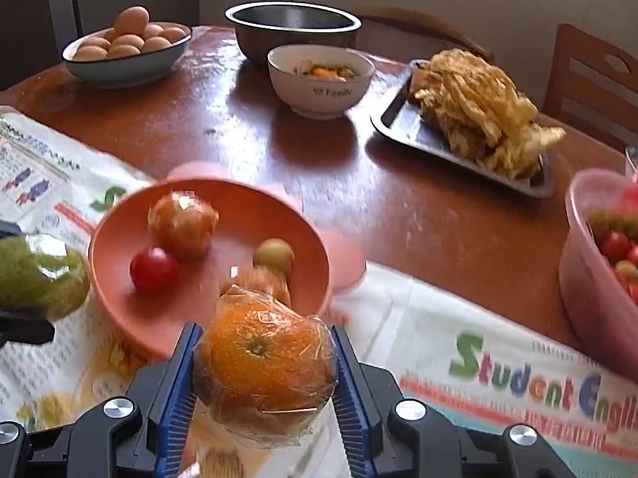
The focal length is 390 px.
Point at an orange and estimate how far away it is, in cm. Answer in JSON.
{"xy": [262, 360], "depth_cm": 9.1}
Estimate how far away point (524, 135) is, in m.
0.322
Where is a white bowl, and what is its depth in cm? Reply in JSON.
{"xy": [315, 97], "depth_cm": 36.1}
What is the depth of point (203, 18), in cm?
121.6
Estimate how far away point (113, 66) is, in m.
0.413
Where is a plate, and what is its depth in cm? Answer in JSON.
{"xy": [252, 214], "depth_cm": 27.1}
